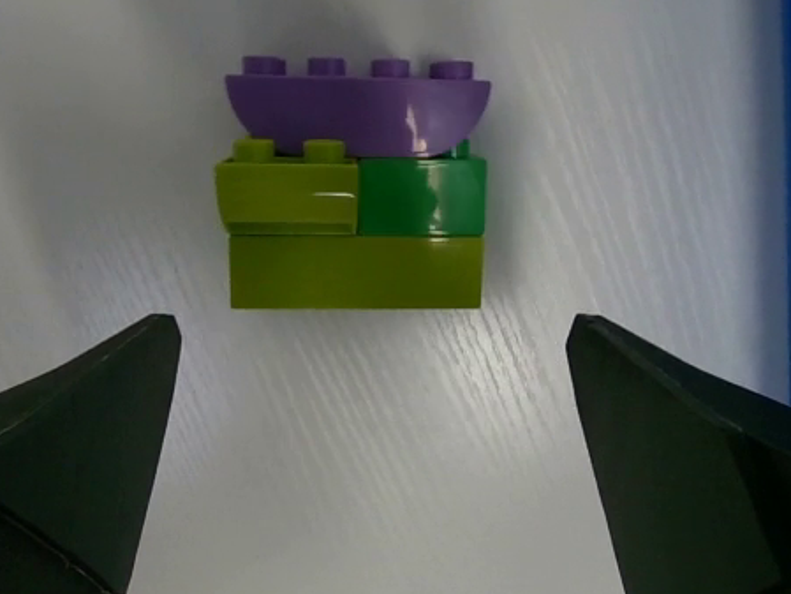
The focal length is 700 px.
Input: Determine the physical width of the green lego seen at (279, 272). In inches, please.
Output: 0.7 inches
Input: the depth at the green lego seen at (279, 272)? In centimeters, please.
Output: 17.1 centimeters
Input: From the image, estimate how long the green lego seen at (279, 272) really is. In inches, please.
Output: 2.5 inches
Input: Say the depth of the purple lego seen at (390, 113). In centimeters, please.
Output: 16.5 centimeters
